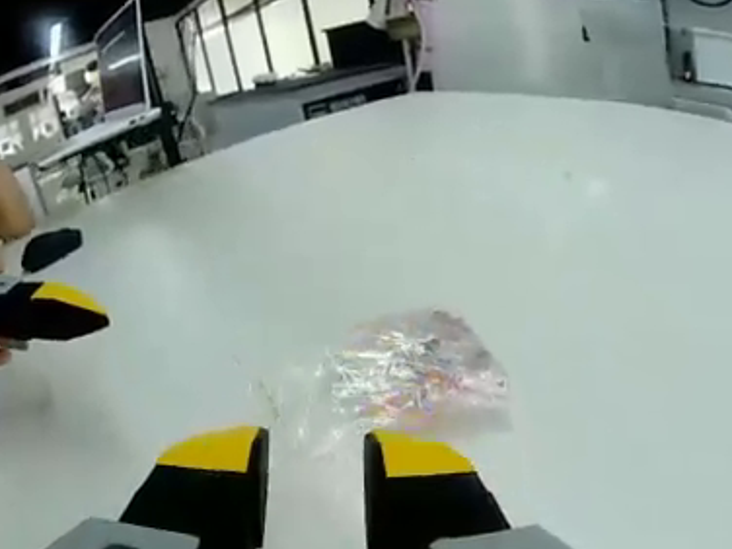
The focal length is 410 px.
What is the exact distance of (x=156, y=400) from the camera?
21.6 centimetres

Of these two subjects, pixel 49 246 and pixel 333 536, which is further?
pixel 49 246

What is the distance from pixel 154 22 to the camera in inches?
165.60

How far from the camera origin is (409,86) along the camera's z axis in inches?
106.03

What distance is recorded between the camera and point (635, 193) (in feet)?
1.18

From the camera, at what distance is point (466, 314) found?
0.25 metres

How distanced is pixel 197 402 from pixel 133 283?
202 mm

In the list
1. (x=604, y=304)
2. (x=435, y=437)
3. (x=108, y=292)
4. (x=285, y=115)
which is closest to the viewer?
(x=435, y=437)

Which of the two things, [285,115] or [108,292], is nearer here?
[108,292]

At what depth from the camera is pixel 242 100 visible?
261.3 centimetres

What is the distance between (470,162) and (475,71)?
2327 millimetres

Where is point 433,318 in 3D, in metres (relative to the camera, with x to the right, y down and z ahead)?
(0.039, 0.026, 0.236)

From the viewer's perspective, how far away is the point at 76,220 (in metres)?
0.60

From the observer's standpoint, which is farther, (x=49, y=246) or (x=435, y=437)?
(x=49, y=246)

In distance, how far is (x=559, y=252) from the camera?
29.5 cm

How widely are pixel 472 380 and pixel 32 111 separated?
20.315 ft

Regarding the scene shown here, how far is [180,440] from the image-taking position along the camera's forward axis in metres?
0.19

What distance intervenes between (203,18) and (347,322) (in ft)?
19.86

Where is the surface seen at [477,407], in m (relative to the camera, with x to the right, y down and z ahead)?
(0.056, 0.065, 0.188)

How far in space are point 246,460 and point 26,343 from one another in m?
0.19

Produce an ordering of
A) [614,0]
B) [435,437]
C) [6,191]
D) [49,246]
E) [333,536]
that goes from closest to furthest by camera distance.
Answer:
[333,536] < [435,437] < [49,246] < [6,191] < [614,0]

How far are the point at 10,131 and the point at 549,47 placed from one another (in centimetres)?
611.9

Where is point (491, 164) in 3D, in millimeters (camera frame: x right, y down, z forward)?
(163, -136, 492)
